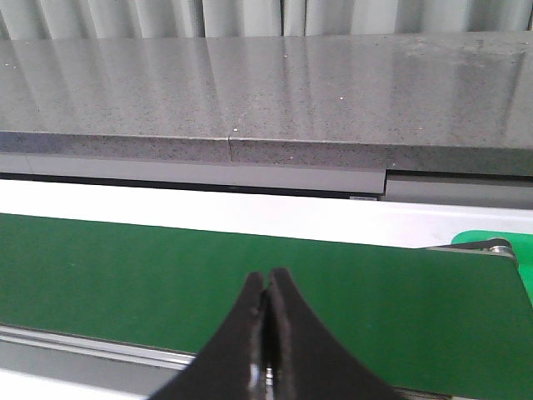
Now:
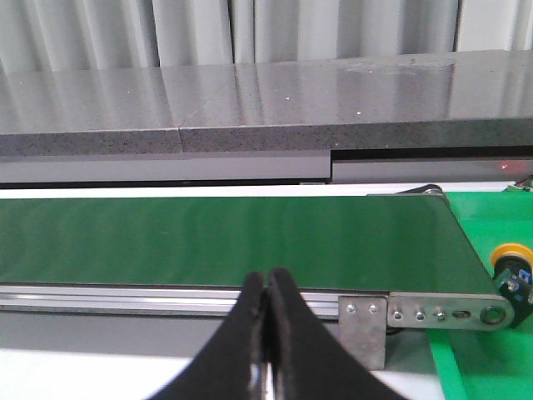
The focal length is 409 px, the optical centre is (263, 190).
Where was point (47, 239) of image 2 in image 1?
[106, 280]
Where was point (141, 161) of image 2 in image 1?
[189, 165]
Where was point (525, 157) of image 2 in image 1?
out of view
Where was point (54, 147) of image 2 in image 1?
[105, 148]
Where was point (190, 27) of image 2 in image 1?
out of view
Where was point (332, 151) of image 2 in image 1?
[388, 170]
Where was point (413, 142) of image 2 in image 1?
[479, 168]
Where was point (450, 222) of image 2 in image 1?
[519, 298]
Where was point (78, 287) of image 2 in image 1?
[138, 347]
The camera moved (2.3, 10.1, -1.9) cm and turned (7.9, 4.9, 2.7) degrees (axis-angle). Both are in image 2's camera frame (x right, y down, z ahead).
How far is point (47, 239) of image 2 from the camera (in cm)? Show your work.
In image 1: (106, 280)
Lens distortion: small
Without the rotation = (106, 280) rotated by (-7.9, -4.9, -2.7) degrees = (63, 355)
Disparity in y = 355 - 239 = 116 px
Pixels from centre = 355 - 190 = 165 px
Depth = (focal length * move down - pixels from centre * move ahead) / disparity = (409 * 10.1 - 165 * (-1.9)) / 116 = (4130.9 - (-313.5)) / 116 = 4444.4 / 116 = 38.3 cm
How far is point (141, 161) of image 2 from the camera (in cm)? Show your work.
In image 1: (189, 165)
Lens distortion: small
Without the rotation = (189, 165) rotated by (-7.9, -4.9, -2.7) degrees = (152, 226)
Disparity in y = 226 - 161 = 65 px
Pixels from centre = 226 - 190 = 36 px
Depth = (focal length * move down - pixels from centre * move ahead) / disparity = (409 * 10.1 - 36 * (-1.9)) / 65 = (4130.9 - (-68.4)) / 65 = 4199.3 / 65 = 64.6 cm
